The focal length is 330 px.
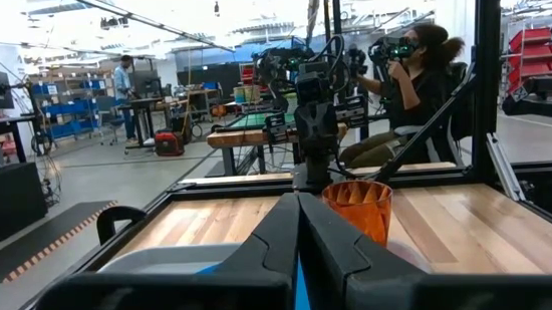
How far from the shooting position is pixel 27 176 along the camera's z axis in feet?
9.945

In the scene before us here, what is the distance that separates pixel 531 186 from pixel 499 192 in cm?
10.1

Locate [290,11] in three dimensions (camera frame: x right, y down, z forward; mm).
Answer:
(244, -2415, 5434)

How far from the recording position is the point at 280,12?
17.839ft

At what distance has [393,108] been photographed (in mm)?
1842

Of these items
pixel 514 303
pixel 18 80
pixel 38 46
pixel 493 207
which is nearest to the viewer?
pixel 514 303

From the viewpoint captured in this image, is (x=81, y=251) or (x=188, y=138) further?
(x=188, y=138)

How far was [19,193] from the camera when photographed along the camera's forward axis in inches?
115.54

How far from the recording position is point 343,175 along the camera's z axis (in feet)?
2.569

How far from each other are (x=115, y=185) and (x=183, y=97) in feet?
7.771

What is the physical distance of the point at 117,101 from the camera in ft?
19.311

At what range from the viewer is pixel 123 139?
6509 millimetres

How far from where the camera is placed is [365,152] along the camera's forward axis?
196.2 cm

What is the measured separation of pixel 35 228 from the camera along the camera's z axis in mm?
2972

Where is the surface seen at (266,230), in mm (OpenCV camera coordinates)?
(-2, 18, 77)

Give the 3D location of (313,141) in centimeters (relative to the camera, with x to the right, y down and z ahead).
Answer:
(8.3, -2.9, 72.6)

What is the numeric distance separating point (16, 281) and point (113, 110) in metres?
4.335

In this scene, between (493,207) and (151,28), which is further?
(151,28)

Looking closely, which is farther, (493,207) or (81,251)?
(81,251)

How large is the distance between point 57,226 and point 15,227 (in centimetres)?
34.9

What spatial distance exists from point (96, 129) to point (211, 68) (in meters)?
2.515

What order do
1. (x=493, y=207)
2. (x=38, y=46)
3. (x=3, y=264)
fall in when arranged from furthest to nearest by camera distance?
(x=38, y=46) > (x=3, y=264) > (x=493, y=207)

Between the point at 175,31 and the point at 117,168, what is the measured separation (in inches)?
98.26
